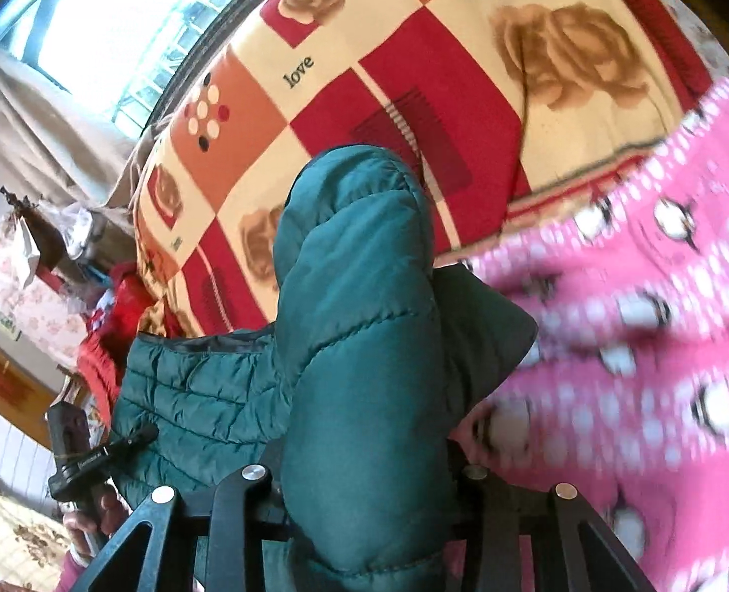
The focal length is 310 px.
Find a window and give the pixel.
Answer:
[79,44]

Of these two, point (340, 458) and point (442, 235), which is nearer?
point (340, 458)

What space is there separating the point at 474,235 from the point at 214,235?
0.492 metres

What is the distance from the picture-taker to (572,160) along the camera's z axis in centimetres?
25.3

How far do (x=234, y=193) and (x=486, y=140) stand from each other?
1.335ft

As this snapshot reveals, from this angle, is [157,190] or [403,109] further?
[157,190]

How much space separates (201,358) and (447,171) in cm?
33.6

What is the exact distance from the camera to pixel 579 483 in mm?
136

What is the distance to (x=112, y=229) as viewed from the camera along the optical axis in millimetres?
1035

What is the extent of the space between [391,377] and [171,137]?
0.692 meters

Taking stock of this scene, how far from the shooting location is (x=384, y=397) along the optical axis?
7.0 centimetres

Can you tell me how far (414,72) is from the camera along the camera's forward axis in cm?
29.3

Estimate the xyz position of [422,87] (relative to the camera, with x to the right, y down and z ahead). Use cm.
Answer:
(6.8, -24.7, 29.9)

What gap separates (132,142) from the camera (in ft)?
2.371

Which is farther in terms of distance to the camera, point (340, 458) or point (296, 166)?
point (296, 166)

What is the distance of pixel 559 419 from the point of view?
0.574ft

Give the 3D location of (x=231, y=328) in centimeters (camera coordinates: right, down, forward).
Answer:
(-29.6, 6.8, 64.0)

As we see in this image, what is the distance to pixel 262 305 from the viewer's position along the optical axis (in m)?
0.559
